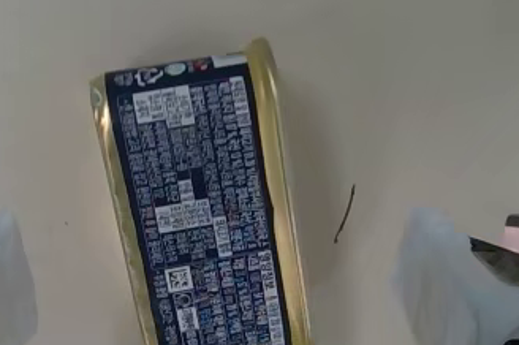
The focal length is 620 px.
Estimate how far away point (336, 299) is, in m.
0.249
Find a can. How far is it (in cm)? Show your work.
Position in the image: (190, 130)
Edges: (117, 222), (291, 197)
Size in the image = sqrt((291 - 117)^2 + (222 - 197)^2) = 176 px
True size ≈ 5.1 cm
Depth = focal length * true size / size in the image = 620 * 5.1 / 176 = 18.0 cm
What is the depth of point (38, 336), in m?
0.228
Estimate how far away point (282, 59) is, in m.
0.223
